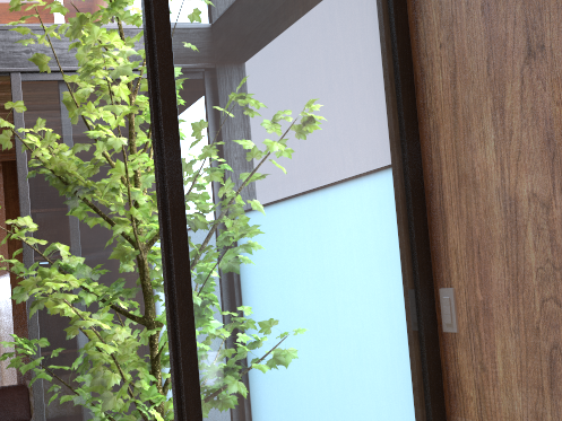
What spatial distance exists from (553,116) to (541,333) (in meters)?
0.52

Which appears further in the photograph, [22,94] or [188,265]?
[22,94]

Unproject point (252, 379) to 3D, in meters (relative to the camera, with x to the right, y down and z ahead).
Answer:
(-0.08, 0.47, 2.76)

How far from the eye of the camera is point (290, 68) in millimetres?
2879

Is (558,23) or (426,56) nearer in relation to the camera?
(558,23)

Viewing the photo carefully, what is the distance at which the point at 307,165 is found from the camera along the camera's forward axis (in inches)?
113

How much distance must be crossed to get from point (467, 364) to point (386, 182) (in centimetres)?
57

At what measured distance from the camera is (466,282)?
277 centimetres

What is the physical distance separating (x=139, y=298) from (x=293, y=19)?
87.4 inches

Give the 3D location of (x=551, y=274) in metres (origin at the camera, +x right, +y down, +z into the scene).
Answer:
(0.63, 0.15, 2.39)

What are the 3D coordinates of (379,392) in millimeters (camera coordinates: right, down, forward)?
(281, 521, 2878)

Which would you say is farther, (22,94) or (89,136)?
(22,94)

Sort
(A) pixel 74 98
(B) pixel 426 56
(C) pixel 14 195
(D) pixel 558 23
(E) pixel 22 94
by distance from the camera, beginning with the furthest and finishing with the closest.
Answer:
(C) pixel 14 195 > (E) pixel 22 94 > (A) pixel 74 98 > (B) pixel 426 56 > (D) pixel 558 23

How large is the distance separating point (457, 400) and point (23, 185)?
2533mm

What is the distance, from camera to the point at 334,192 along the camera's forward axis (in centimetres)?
289

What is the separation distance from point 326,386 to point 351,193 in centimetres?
56

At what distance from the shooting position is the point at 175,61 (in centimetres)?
277

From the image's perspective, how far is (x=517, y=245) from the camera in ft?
8.27

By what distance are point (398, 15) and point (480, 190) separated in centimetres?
64

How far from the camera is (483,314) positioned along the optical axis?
2.69 m

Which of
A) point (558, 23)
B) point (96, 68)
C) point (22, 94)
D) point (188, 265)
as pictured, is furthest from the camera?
point (22, 94)

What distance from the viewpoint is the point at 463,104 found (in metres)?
2.73

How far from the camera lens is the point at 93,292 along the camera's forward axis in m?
3.84
